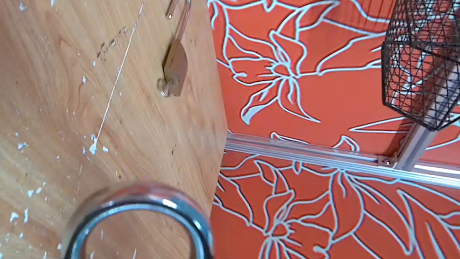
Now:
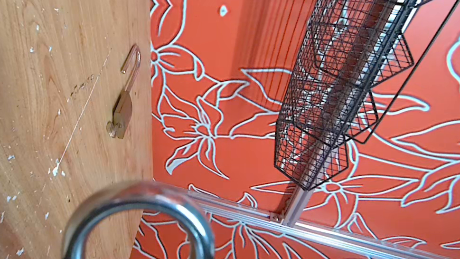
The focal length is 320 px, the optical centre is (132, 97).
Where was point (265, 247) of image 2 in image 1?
[374, 196]
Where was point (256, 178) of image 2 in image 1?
[356, 118]
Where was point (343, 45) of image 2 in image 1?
out of view
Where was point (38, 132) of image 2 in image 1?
[56, 109]
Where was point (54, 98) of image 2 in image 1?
[72, 64]
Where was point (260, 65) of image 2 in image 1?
out of view
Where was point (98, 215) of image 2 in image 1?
on the gripper
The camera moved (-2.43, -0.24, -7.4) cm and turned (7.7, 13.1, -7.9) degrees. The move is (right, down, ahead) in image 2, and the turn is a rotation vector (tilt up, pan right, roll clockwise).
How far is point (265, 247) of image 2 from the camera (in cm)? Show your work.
Match in image 1: (374, 196)
Lens distortion: small, but non-square pixels can throw off triangulation
Estimated depth ~ 87.9 cm
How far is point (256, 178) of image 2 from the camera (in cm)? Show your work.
Match in image 1: (356, 118)
Lens distortion: small, but non-square pixels can throw off triangulation
Estimated depth ~ 84.9 cm
